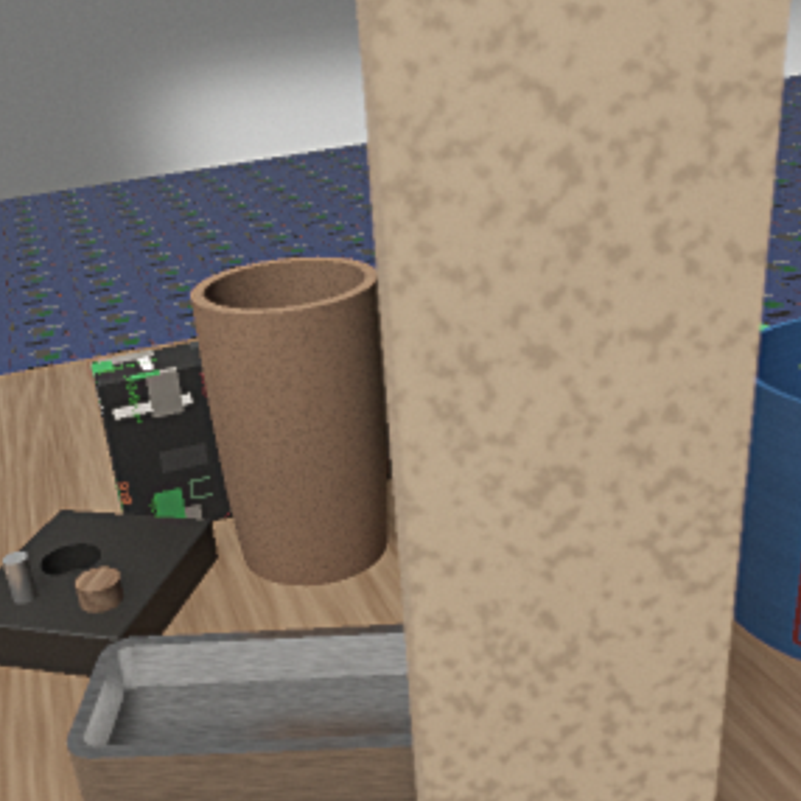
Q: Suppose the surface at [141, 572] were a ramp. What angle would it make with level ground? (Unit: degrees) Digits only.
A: 0
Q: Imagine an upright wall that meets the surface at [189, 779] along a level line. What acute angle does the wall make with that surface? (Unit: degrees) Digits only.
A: 0
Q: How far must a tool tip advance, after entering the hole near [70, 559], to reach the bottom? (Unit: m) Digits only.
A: 0.009
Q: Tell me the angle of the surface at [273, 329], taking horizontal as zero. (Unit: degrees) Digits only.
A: 89
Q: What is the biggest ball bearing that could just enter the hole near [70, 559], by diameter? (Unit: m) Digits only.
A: 0.019
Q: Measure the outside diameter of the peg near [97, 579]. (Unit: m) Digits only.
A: 0.013
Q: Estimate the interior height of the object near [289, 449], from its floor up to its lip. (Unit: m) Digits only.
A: 0.086
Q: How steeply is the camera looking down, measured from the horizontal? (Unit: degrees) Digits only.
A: 23
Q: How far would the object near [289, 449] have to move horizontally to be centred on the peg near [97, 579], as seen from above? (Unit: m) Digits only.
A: 0.076
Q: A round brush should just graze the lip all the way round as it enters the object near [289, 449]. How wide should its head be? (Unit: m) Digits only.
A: 0.048
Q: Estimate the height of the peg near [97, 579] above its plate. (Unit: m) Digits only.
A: 0.007
